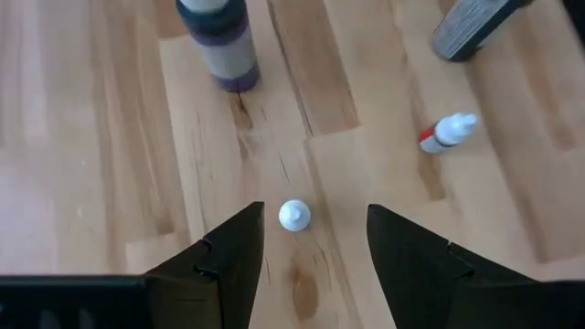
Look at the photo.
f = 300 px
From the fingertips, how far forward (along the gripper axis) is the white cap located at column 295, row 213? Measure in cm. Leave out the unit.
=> 5
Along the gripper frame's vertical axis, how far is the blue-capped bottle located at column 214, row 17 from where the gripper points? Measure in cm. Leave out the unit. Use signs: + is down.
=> -7
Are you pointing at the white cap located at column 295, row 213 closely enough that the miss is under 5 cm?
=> Yep.
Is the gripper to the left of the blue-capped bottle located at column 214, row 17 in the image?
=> Nope.
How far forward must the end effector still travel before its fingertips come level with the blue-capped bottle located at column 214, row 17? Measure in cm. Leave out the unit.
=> 6
